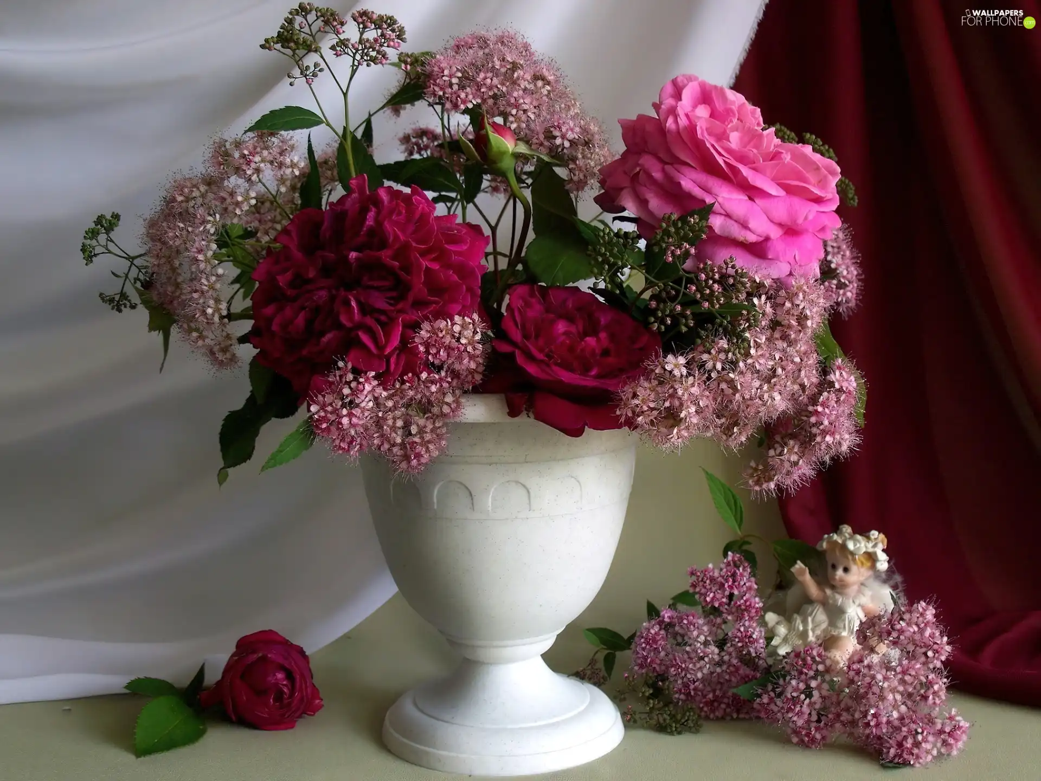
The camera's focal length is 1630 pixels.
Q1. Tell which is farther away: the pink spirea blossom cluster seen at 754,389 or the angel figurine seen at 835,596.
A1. angel figurine

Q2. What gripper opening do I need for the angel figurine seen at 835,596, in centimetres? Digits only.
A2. 5.1

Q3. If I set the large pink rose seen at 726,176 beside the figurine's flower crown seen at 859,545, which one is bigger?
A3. large pink rose

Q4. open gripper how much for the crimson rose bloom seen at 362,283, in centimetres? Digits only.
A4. 8.7

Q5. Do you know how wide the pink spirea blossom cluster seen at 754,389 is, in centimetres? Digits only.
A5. 8.5

